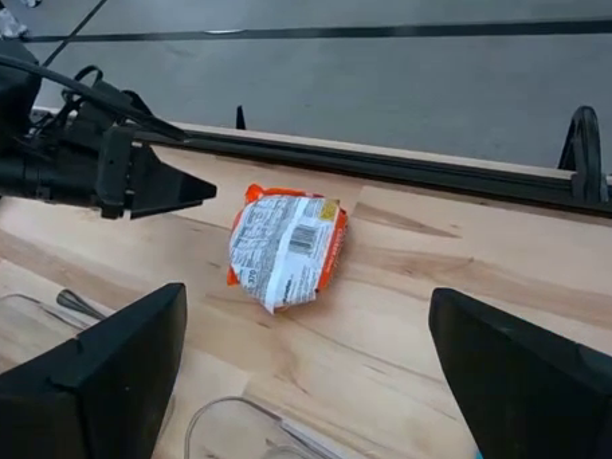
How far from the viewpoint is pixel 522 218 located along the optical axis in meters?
0.398

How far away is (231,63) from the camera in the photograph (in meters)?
2.256

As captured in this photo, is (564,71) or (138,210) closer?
(138,210)

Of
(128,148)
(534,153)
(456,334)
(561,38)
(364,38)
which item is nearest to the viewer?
(456,334)

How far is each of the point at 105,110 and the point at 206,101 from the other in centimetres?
186.6

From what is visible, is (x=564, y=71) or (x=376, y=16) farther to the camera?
(x=376, y=16)

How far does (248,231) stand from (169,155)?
0.754 feet

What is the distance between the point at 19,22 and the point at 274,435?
448.7 cm

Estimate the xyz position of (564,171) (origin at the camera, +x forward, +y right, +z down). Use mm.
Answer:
(401, 226, -51)

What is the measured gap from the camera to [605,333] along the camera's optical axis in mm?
332

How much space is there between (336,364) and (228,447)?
11.2 cm

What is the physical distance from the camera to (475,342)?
0.291 feet

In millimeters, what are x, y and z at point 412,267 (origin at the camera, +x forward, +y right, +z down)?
(401, 95, 35)

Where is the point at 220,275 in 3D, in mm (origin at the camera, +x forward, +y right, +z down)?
(451, -90, 49)

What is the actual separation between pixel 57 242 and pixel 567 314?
1.865 feet

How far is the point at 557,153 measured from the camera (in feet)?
4.721

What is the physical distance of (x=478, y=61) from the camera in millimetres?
1780

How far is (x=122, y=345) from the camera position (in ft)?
0.224

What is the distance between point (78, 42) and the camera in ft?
9.782

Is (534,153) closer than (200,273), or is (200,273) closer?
(200,273)

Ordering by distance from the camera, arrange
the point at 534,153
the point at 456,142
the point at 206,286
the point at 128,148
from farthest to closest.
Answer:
the point at 456,142, the point at 534,153, the point at 206,286, the point at 128,148

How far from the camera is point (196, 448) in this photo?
0.361 meters

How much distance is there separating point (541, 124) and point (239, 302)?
1451 mm
